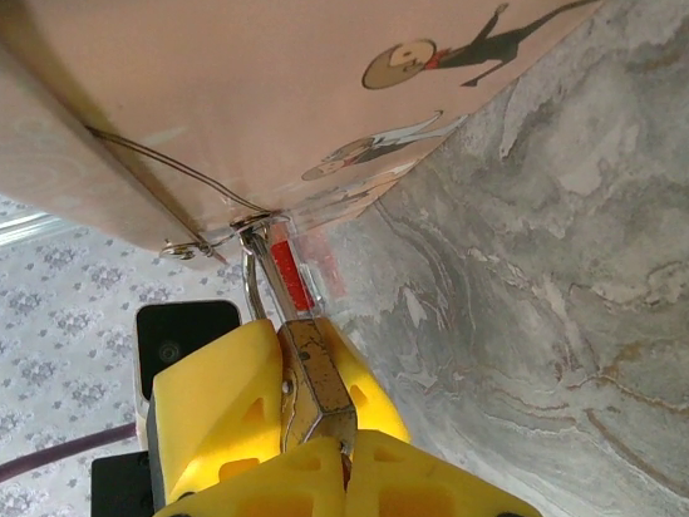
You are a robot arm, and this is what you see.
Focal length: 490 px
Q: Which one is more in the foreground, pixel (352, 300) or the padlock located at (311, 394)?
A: the padlock located at (311, 394)
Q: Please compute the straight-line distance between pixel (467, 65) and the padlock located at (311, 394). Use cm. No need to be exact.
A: 7 cm
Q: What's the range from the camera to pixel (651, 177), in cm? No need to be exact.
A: 7 cm
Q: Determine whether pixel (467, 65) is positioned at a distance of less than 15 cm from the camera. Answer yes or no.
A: yes
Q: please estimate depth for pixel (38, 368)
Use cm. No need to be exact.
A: 74 cm
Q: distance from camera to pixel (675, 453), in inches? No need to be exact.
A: 3 in
